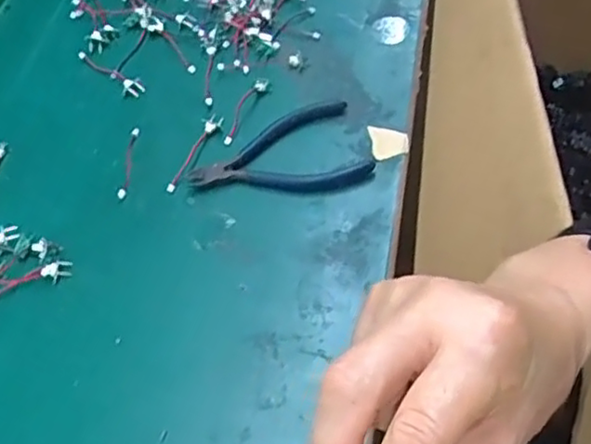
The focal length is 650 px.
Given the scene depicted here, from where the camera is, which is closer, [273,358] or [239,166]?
[273,358]

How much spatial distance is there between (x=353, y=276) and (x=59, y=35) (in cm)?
31.6

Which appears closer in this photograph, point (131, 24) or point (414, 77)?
point (414, 77)

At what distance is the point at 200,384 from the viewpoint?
0.365 m

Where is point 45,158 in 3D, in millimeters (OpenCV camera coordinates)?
(-175, -44, 464)

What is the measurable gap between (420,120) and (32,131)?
0.918 feet

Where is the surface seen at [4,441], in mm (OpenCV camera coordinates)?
(-158, 119, 357)

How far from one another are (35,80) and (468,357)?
41.7cm

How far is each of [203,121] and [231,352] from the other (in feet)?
0.569

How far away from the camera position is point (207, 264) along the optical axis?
40.4 centimetres

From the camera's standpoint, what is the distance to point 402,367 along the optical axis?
0.207 m

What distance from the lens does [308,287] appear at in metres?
0.388

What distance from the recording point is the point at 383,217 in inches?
16.17

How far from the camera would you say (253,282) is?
394 mm

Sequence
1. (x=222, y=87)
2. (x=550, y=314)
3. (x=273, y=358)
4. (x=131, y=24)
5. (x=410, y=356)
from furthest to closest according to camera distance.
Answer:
1. (x=131, y=24)
2. (x=222, y=87)
3. (x=273, y=358)
4. (x=550, y=314)
5. (x=410, y=356)

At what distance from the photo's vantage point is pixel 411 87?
473 mm

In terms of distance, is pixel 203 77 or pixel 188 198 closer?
pixel 188 198

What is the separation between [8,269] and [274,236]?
0.548ft

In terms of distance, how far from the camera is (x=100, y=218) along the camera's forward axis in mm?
431

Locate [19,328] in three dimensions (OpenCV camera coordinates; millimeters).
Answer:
(-164, 63, 391)

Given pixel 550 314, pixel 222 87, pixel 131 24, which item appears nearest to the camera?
pixel 550 314

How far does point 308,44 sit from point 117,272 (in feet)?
0.735

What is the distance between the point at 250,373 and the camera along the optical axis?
1.196 feet
